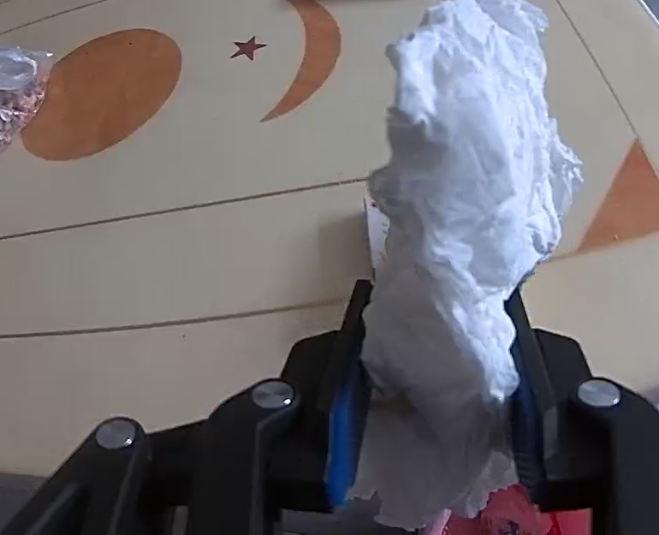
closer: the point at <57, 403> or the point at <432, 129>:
The point at <432, 129>.
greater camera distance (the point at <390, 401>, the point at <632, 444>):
The point at <390, 401>.
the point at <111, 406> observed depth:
36cm.
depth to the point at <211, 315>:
38cm.
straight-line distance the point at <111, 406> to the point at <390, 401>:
33cm.
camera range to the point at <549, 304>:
35cm.
